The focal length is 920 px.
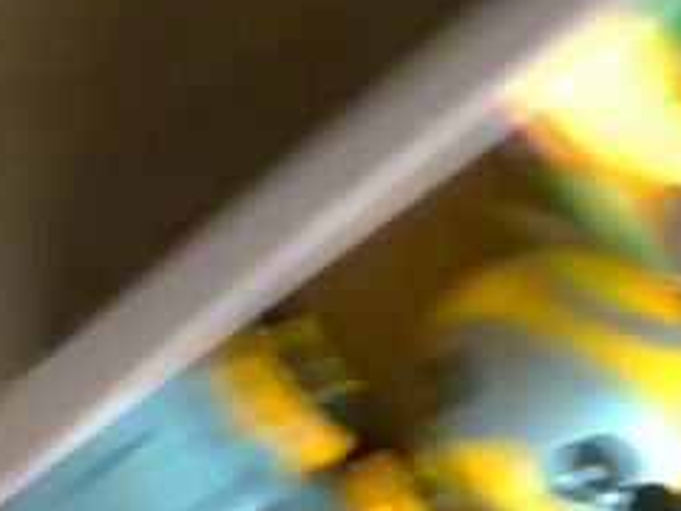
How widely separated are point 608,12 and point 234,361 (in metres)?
0.091

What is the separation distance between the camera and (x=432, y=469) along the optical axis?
0.644ft

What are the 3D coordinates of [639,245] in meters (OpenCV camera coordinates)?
(0.056, -0.002, 0.179)

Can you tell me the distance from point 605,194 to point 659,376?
0.035 m

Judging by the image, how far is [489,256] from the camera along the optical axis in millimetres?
224

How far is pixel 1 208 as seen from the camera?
0.733ft

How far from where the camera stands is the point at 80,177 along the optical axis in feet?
0.727

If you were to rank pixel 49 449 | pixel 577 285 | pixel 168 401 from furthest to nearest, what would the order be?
pixel 577 285 > pixel 168 401 > pixel 49 449

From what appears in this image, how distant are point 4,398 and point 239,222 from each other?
7.8 cm

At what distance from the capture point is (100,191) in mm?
222

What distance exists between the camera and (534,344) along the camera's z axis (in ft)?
0.601

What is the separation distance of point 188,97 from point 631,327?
111mm

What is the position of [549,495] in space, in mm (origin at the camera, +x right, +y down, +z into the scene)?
(39, 45, 182)

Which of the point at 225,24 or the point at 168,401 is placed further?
the point at 225,24

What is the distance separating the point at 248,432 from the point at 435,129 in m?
0.069

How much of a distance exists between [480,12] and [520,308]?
7.0 centimetres

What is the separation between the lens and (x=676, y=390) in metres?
0.179

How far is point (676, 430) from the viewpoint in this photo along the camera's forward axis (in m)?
0.179

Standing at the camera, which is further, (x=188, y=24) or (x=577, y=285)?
(x=188, y=24)

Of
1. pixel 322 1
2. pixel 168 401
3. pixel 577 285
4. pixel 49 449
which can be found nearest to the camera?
pixel 49 449

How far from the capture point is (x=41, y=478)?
16.7 cm

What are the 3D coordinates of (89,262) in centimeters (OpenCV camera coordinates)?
(-6.3, 0.2, 22.6)
